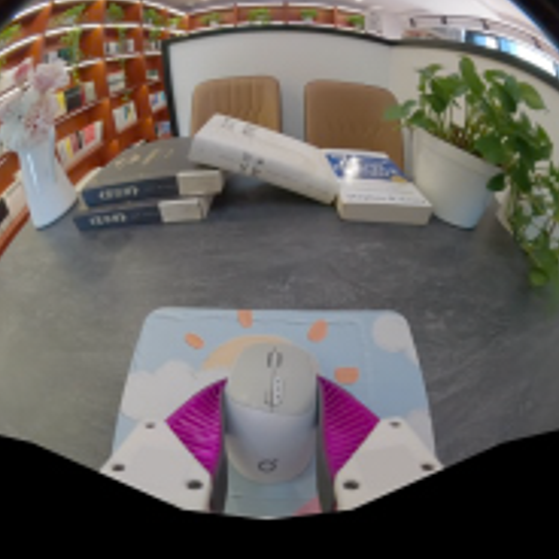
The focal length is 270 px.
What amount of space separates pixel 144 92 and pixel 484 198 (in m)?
3.305

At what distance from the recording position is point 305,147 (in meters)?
0.424

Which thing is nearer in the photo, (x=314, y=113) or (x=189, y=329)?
(x=189, y=329)

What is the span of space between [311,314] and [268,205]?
0.644 feet

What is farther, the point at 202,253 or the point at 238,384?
the point at 202,253

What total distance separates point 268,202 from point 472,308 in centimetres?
31.1

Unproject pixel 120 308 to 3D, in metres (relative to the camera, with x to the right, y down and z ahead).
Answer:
(-0.170, 0.031, 0.246)

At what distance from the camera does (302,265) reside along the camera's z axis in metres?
0.290

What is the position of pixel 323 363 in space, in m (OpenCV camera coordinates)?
(0.037, 0.068, 0.209)

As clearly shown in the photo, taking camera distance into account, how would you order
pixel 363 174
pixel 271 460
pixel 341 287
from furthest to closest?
1. pixel 363 174
2. pixel 341 287
3. pixel 271 460

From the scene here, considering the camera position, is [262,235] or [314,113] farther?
[314,113]

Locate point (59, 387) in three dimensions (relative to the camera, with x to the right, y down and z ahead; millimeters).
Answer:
(-217, 108, 175)

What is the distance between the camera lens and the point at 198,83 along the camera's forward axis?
92.1cm

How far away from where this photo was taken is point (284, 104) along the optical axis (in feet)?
3.651

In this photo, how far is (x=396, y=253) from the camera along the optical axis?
12.05 inches

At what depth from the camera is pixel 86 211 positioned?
331mm

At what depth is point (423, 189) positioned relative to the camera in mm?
362

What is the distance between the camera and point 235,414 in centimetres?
11.8

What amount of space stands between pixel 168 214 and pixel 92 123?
7.957 feet

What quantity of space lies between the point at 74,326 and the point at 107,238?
15.6 centimetres

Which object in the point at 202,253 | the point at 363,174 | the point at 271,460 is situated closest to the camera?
the point at 271,460

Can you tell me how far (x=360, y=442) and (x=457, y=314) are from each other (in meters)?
0.226

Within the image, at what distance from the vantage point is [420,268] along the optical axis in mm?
288
